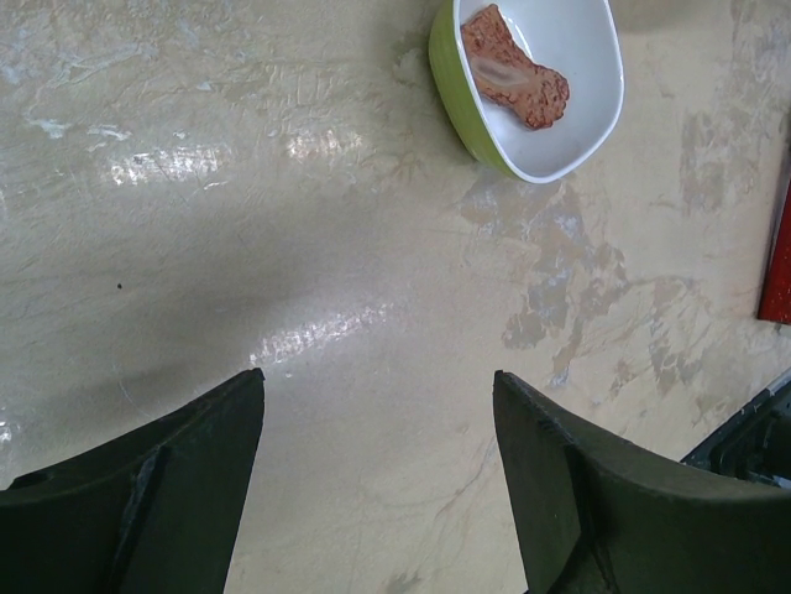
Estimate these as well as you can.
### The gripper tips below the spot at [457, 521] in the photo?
No.

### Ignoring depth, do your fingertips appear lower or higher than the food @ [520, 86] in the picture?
The fingertips are lower in the picture.

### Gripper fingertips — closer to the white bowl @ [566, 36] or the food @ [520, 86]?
The food is the closer one.

